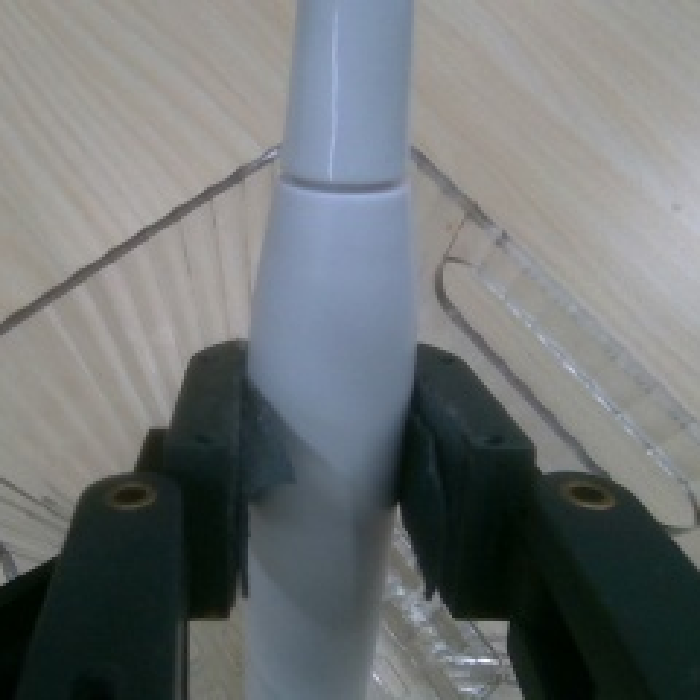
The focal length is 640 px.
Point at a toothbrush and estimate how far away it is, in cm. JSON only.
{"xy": [333, 319], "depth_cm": 8.0}
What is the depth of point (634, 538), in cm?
6.2
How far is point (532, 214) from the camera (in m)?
0.24
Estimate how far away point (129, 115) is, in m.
0.26
